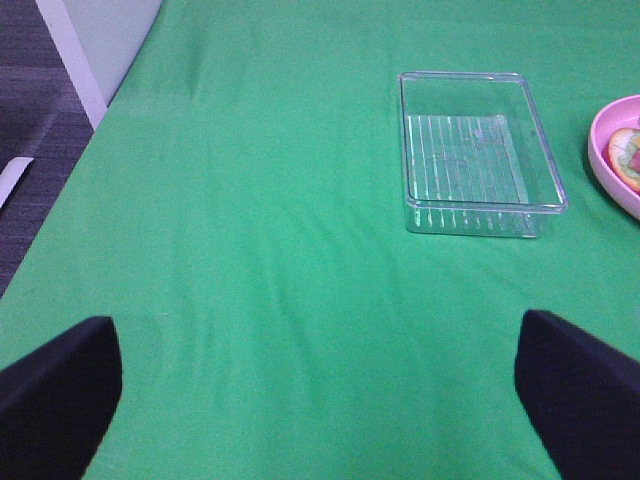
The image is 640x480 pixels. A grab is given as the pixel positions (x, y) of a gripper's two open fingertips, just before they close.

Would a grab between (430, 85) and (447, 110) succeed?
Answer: Yes

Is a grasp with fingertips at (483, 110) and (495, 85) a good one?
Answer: Yes

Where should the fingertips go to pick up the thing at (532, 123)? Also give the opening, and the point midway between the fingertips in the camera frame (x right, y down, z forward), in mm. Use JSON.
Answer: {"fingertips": [[508, 162], [573, 198]], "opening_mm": 66, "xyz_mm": [208, -36, 467]}

